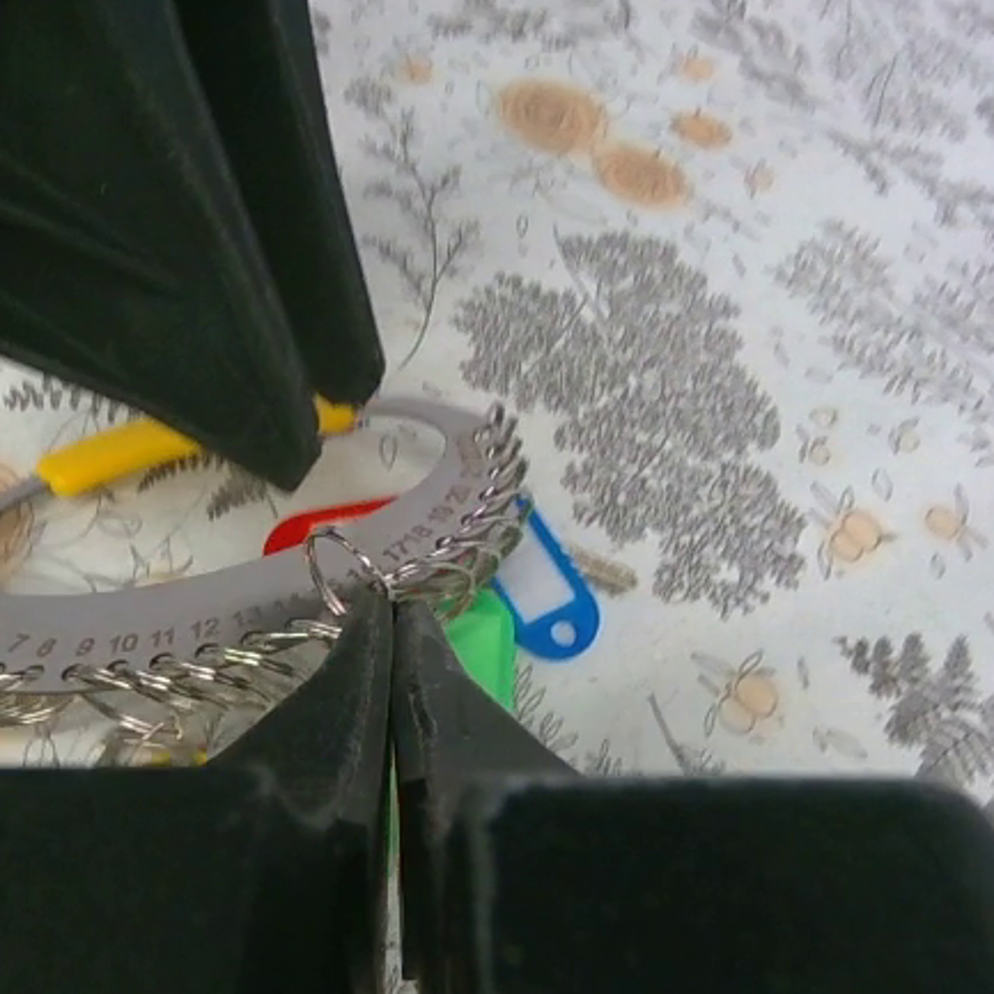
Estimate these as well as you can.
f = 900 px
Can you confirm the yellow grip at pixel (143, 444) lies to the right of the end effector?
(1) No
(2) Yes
(1) No
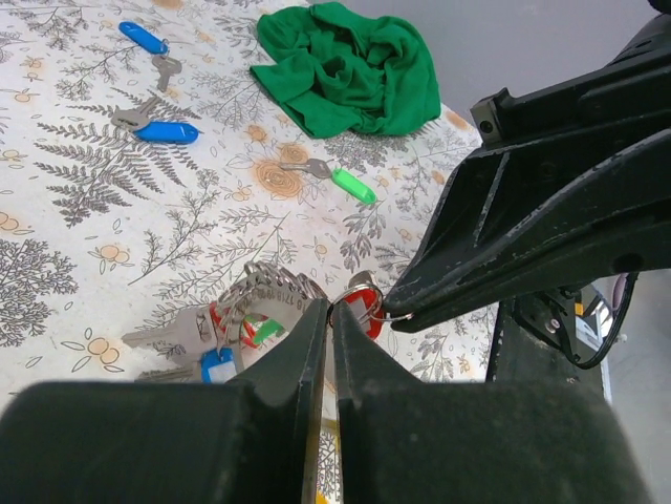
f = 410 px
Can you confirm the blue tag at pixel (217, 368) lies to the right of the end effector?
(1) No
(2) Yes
(1) No
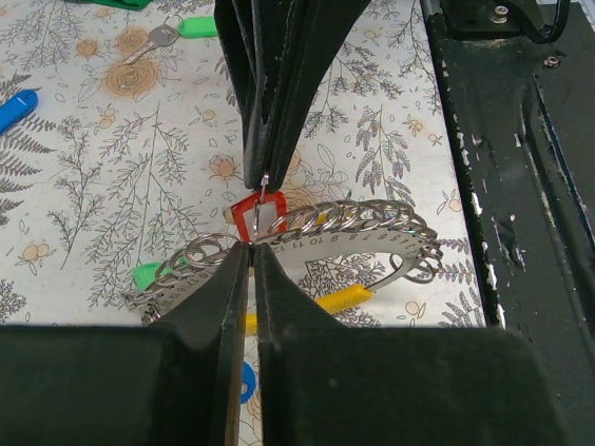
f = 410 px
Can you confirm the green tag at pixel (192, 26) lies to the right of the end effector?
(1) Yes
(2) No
(2) No
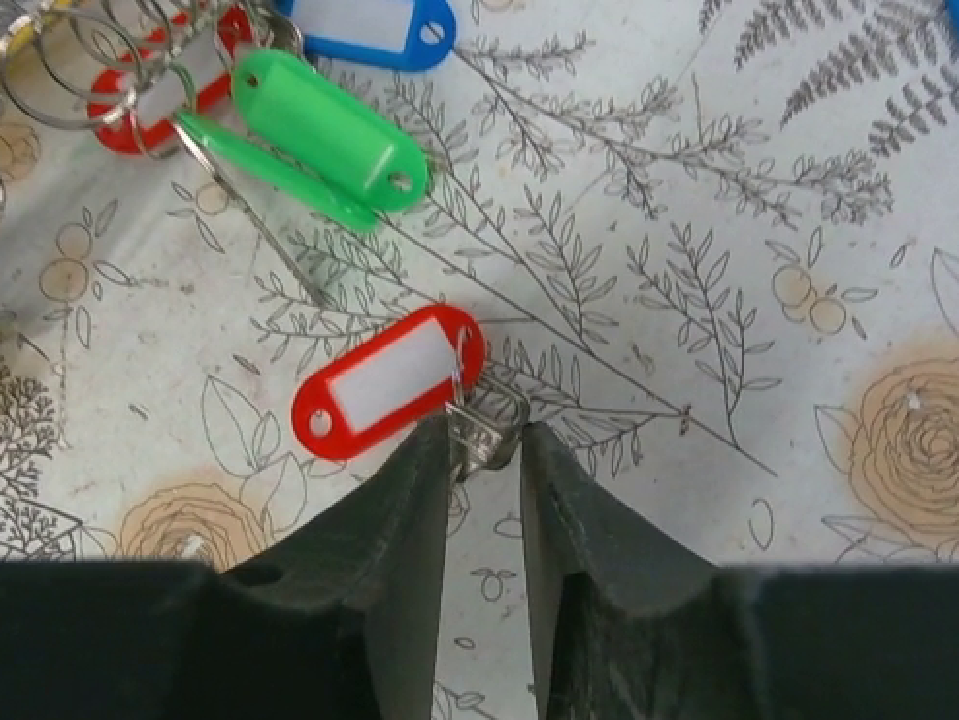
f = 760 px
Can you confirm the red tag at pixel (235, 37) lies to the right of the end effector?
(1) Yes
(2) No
(2) No
